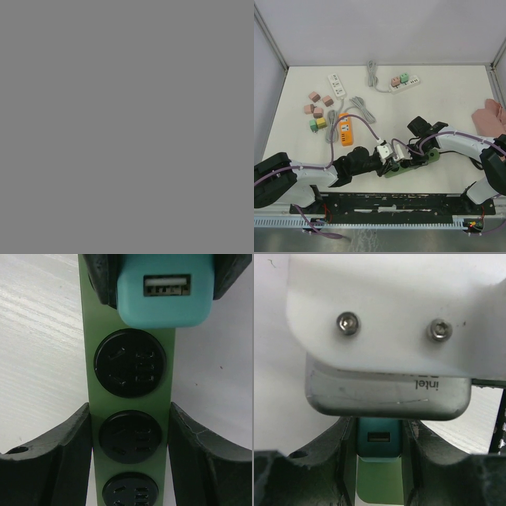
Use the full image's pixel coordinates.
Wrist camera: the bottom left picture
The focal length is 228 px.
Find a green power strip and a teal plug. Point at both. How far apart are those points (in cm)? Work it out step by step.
Green power strip: at (87, 342), depth: about 11.3 cm
Teal plug: at (165, 301), depth: about 6.5 cm
Difference across the image: about 3.2 cm
Depth difference = 11.3 - 6.5 = 4.8 cm
Distance = sqrt(difference across the image^2 + depth difference^2) = sqrt(3.2^2 + 4.8^2) = 5.8 cm
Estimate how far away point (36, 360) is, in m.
0.157
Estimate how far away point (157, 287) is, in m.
0.065
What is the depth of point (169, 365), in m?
0.118
